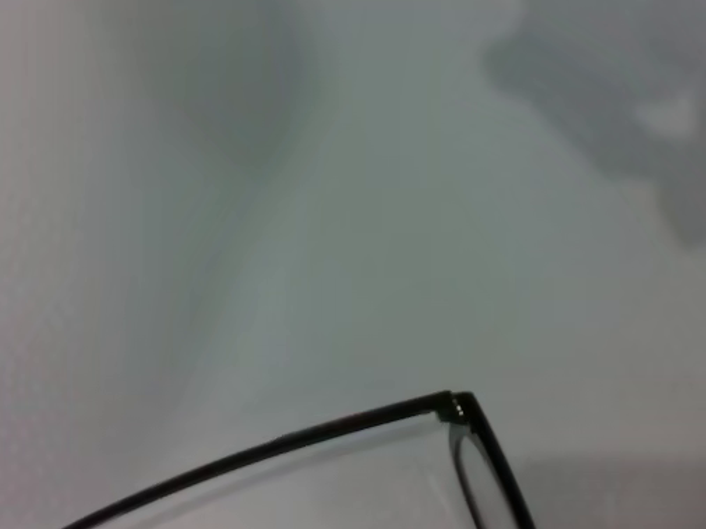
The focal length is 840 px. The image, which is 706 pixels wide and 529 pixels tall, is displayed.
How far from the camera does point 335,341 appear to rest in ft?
0.902

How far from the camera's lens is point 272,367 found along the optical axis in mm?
271

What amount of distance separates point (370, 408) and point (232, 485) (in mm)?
49

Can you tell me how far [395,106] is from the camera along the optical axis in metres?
0.297

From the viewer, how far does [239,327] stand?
274 millimetres

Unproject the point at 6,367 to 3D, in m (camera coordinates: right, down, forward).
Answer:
(-0.108, 0.032, 0.268)

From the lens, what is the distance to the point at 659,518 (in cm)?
27.0

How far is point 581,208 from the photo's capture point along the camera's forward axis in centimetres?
29.6

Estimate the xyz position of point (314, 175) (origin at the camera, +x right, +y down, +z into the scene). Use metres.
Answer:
(-0.013, -0.030, 0.287)

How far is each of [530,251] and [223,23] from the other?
0.133 meters

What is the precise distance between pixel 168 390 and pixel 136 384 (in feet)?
0.034

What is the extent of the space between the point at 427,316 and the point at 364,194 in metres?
0.047

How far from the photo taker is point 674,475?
0.274m

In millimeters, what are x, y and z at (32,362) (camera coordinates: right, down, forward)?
(-101, 31, 269)

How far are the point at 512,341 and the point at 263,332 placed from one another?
0.272ft

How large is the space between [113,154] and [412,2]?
0.393 ft

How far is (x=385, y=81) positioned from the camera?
0.981ft

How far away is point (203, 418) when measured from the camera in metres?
0.268
